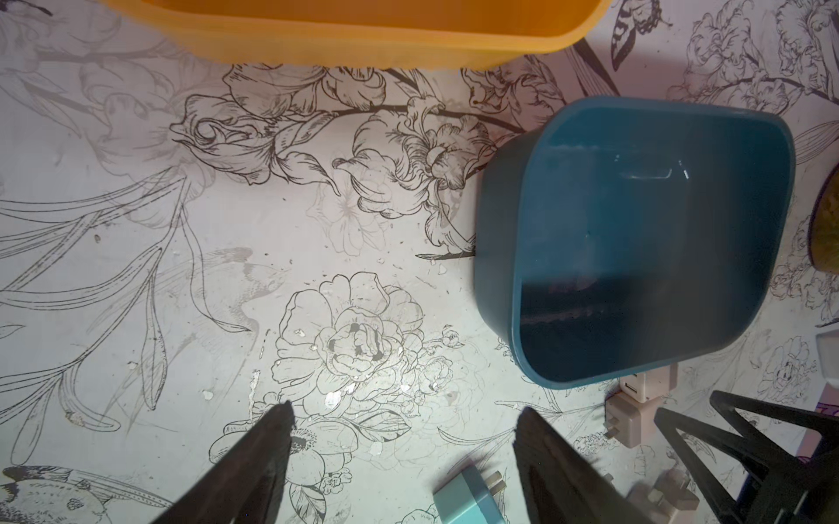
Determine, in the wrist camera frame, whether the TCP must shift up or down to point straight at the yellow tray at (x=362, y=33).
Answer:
up
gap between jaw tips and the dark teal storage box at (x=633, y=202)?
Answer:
~11.2 in
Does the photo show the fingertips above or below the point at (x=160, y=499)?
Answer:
above
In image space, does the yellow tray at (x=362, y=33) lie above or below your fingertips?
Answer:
above
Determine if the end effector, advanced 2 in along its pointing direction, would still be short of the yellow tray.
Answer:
yes
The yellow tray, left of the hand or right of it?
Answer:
left
